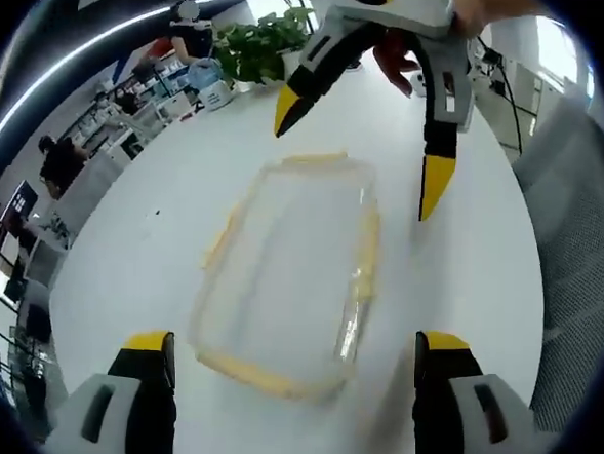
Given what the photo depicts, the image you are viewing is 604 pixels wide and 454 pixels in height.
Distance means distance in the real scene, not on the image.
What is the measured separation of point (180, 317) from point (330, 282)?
0.174 meters

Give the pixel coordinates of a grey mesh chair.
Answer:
(585, 221)

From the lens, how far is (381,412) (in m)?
0.112

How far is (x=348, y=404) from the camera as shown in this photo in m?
0.124

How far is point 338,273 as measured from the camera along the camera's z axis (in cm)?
19.5

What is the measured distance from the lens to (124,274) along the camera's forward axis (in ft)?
0.916

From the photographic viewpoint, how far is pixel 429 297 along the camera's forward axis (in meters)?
0.158

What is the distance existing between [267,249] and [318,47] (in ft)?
0.666

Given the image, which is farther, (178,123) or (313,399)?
(178,123)

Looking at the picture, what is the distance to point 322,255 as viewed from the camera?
0.212m

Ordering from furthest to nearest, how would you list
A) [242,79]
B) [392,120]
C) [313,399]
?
[242,79]
[392,120]
[313,399]

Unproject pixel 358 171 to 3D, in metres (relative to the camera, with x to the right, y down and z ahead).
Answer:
(0.073, -0.073, 0.271)

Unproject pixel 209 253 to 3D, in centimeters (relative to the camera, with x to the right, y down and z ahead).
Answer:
(-11.5, 3.2, 25.2)

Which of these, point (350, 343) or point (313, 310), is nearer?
point (350, 343)

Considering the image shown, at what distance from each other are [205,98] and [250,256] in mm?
707

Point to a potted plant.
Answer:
[256, 46]

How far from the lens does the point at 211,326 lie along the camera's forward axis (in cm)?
19.2

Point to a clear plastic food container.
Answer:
(292, 272)

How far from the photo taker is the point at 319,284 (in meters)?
0.194

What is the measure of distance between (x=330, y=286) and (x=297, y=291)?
31 mm

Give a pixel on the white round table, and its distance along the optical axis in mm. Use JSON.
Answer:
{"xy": [472, 282], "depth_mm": 150}
